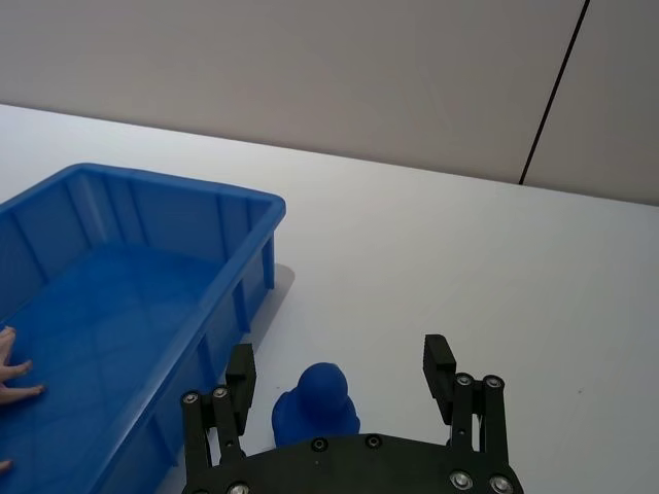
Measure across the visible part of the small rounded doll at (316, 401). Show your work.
True span ~ 4.2 cm
Endpoints: (273, 409), (349, 396)
Span in pixels = sqrt((349 - 273)**2 + (409 - 396)**2) = 77 px
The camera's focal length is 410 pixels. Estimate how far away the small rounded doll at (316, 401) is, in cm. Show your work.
Depth = focal length * true span / span in pixels = 410 * 4.2 / 77 = 22.4 cm
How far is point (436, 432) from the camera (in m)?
0.242
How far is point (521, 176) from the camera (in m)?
0.490
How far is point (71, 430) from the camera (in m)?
0.224
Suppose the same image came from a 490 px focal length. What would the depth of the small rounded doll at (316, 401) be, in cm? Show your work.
Depth = focal length * true span / span in pixels = 490 * 4.2 / 77 = 26.7 cm
